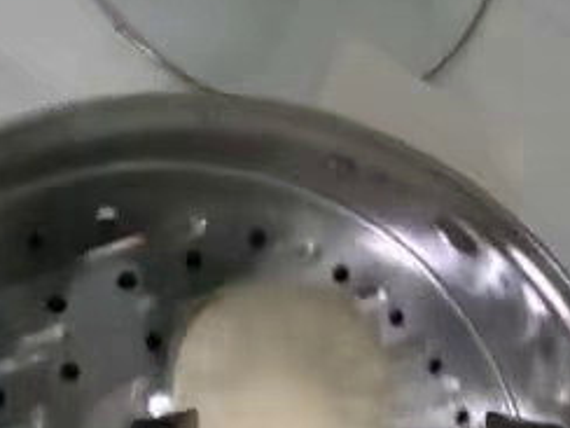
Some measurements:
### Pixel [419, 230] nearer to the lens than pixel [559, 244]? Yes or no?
yes

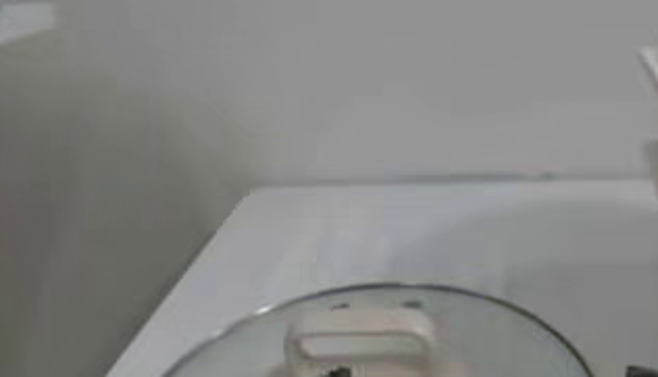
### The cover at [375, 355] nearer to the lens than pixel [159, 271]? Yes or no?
yes

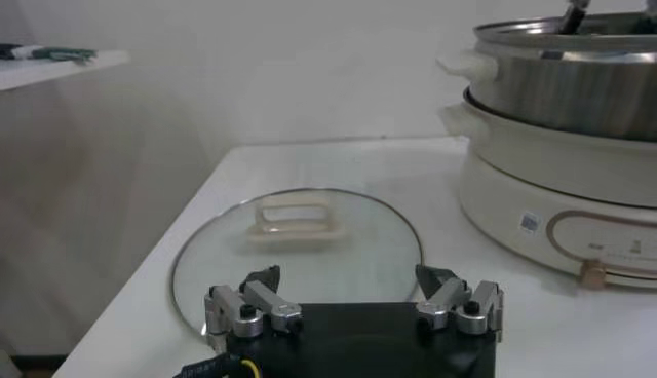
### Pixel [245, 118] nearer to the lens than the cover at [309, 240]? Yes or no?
no

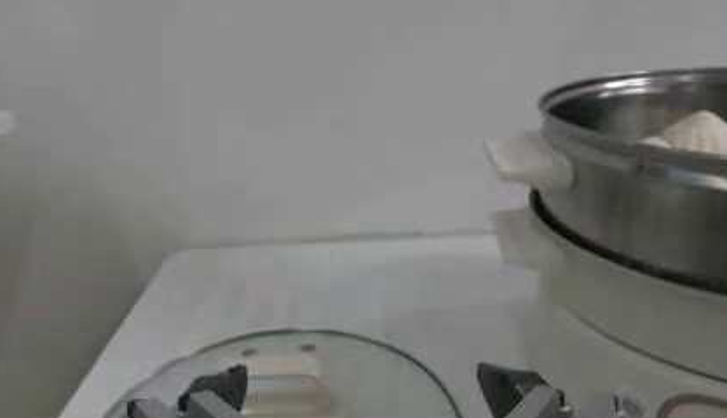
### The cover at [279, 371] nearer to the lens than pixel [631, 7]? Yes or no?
yes

